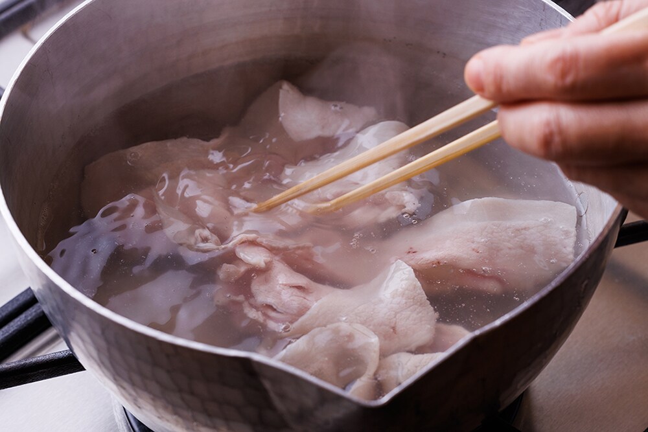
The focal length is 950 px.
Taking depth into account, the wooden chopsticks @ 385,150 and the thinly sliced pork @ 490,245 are 6.0 cm apart.
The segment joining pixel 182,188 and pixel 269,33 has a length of 7.9 cm.
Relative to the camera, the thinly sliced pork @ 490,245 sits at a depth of 33.1 cm.
